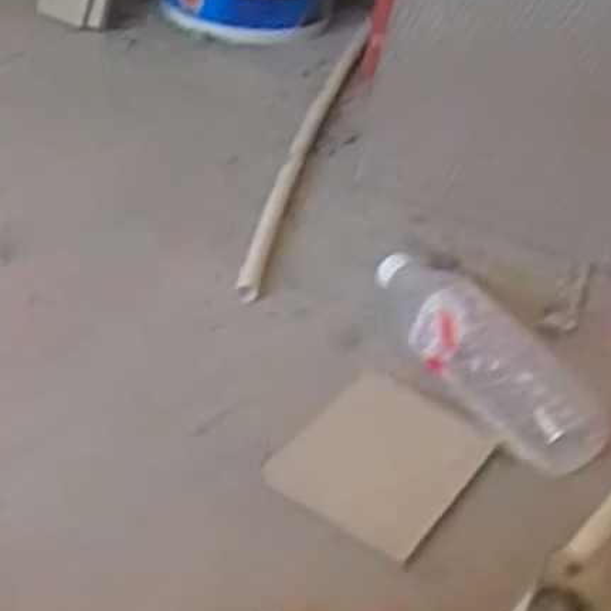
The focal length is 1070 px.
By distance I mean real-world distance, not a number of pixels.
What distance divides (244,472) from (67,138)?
50.9cm

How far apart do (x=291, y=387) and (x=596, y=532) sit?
0.240 m

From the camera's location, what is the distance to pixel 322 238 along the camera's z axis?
3.159 feet

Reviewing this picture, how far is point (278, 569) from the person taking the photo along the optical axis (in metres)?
0.650

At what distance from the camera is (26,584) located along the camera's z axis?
0.616 meters

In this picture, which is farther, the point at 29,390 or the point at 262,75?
the point at 262,75

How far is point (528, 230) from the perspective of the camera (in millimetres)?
991

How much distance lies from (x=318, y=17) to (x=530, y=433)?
738mm

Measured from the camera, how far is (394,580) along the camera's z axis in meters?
0.659

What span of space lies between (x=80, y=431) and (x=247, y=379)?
134mm

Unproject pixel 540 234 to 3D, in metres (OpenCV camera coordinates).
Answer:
(0.211, -0.064, 0.989)

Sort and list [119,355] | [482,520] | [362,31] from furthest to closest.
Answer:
[362,31]
[119,355]
[482,520]

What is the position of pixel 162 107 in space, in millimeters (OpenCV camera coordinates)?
(-158, -219, 1170)

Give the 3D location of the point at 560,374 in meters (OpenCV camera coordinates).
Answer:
(0.183, 0.050, 0.794)

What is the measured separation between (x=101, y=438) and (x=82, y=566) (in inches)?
4.19

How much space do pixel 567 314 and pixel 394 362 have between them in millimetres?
177

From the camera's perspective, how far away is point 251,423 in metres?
0.753

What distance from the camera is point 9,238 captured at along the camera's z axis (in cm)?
89.4

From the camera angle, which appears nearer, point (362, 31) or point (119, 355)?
point (119, 355)

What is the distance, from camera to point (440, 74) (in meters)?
1.030

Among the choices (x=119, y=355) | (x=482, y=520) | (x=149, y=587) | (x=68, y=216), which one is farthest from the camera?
(x=68, y=216)

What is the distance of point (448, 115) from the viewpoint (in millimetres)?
1021

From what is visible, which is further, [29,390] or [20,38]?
[20,38]
